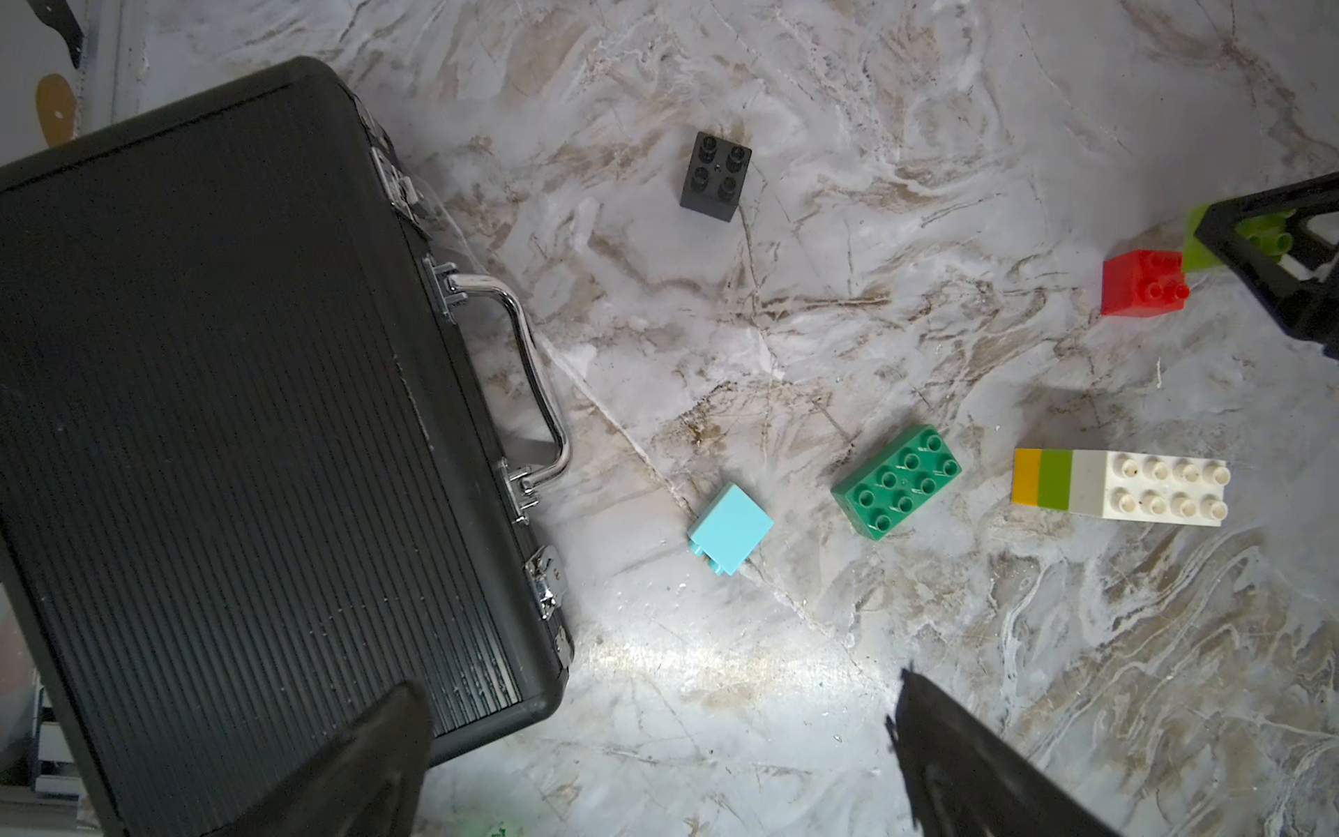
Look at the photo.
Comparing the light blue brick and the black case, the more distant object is the light blue brick.
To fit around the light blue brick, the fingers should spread 3.4 centimetres.
